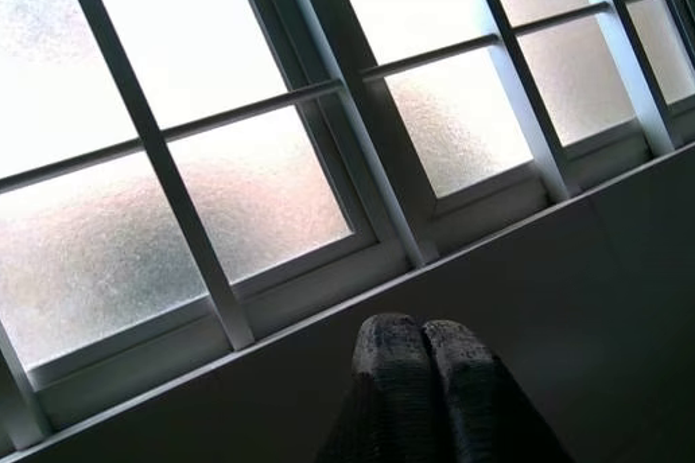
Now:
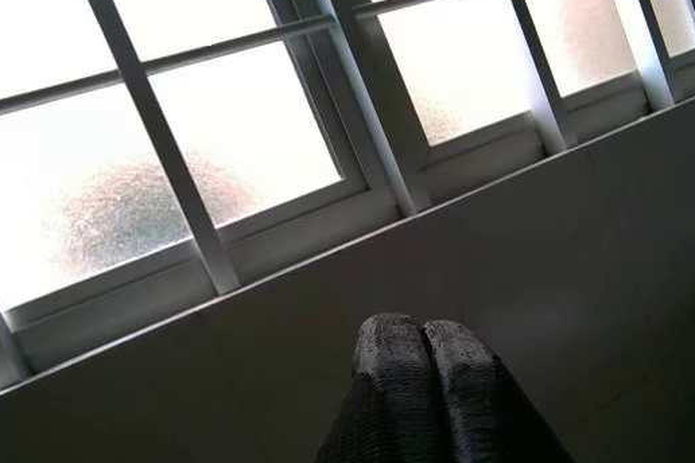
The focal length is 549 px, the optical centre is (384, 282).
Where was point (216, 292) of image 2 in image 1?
[231, 348]
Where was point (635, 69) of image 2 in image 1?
[634, 117]
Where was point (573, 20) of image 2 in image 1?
[571, 73]
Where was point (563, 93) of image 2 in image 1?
[564, 143]
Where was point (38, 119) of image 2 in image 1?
[64, 186]
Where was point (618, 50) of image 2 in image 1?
[617, 100]
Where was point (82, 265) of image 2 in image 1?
[103, 324]
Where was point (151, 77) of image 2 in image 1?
[170, 144]
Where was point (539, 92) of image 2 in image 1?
[541, 142]
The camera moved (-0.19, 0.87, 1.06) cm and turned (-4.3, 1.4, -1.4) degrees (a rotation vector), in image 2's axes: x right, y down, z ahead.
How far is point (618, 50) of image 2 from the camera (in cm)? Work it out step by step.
Same point in image 1: (617, 100)
Lens distortion: small
With the camera's turn undone = (617, 100) rotated by (4.3, -1.4, 1.4) degrees = (612, 61)
Parallax in y = 61 - 50 = 11 px
Pixels from centre = 61 - 282 = -221 px
Depth = (focal length × move down - pixels from centre × move ahead) / parallax = (549 × 0.87 - (-221) × 1.06) / 11 = (477.63 - (-234.26)) / 11 = 711.89 / 11 = 64.7 cm
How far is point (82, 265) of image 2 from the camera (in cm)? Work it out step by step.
Same point in image 1: (103, 324)
Lens distortion: small
With the camera's turn undone = (103, 324) rotated by (4.3, -1.4, 1.4) degrees = (86, 276)
Parallax in y = 276 - 265 = 11 px
Pixels from centre = 276 - 282 = -6 px
Depth = (focal length × move down - pixels from centre × move ahead) / parallax = (549 × 0.87 - (-6) × 1.06) / 11 = (477.63 - (-6.36)) / 11 = 483.99 / 11 = 44.0 cm
